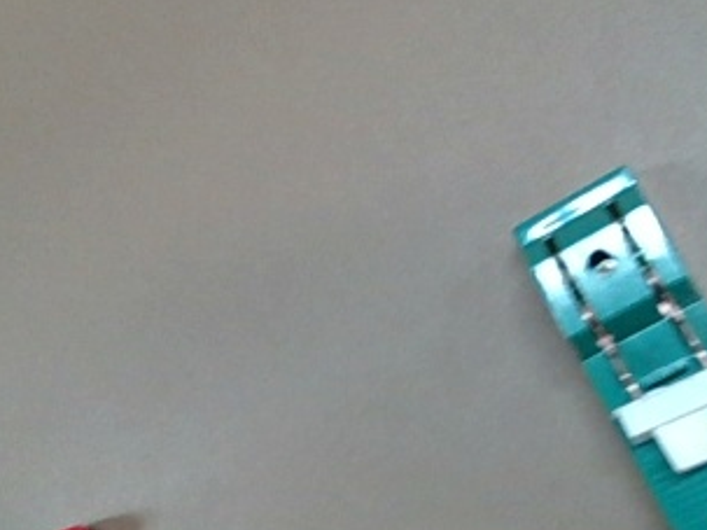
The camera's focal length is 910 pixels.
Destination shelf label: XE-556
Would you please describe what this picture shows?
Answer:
A shiny teal electrical device with thin strips and a pale crosspiece lies partly in view at the right on a plain greyish-brown surface, with a bit of something red at the bottom left edge.
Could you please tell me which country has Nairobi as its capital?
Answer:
Nairobi is the capital of Kenya.
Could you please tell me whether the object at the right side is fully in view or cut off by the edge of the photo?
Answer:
Cut off by the edge
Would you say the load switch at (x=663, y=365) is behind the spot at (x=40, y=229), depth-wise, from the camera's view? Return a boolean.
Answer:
False
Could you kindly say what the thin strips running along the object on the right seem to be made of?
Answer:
They seem to be made of metal.
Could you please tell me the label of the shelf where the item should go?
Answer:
The item should go to the shelf labelled XE-556.
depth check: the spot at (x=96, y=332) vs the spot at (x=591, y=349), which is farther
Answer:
spot at (x=96, y=332)
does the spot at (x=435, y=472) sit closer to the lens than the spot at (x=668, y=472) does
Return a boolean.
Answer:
False
